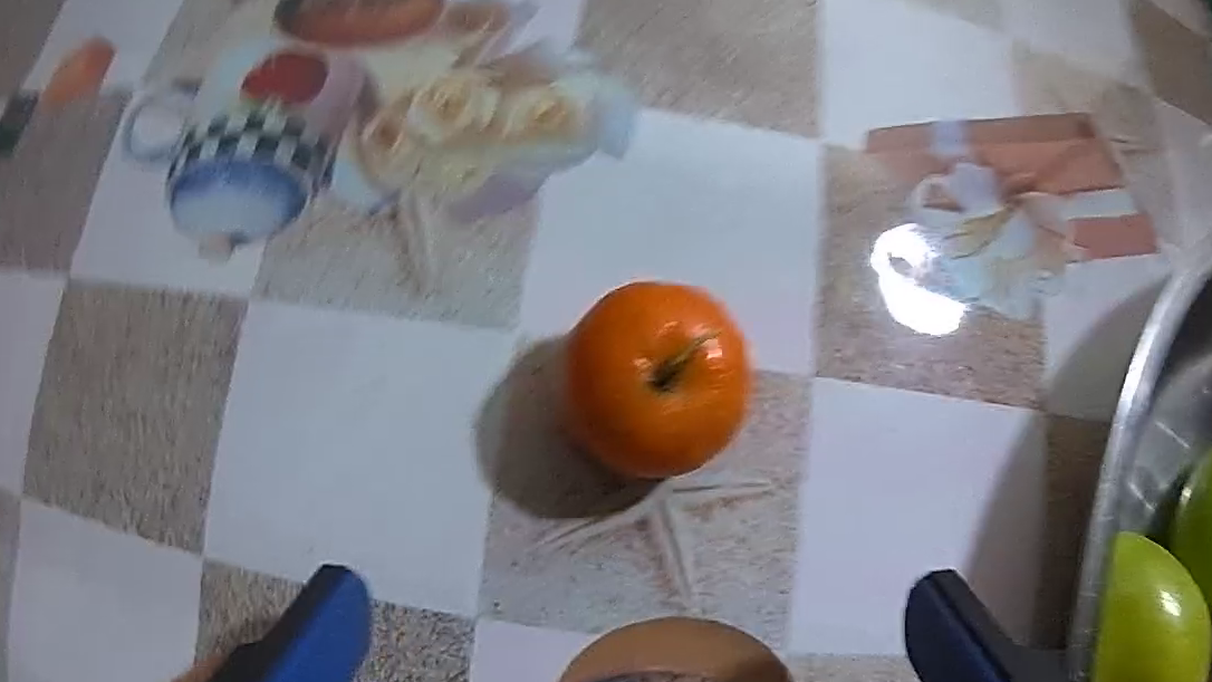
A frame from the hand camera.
Input: Let me know whether the orange at pixel (x=660, y=357) exceeds 0.7 inches in width.
[A] No
[B] Yes
Output: B
Input: What's the z-distance of the orange at pixel (x=660, y=357) from the camera? No need to be exact.
Output: 5 inches
Input: Depth to the green fruit at pixel (x=1155, y=640), please.
[A] 9 inches
[B] 6 inches
[C] 4 inches
[D] 14 inches
Output: C
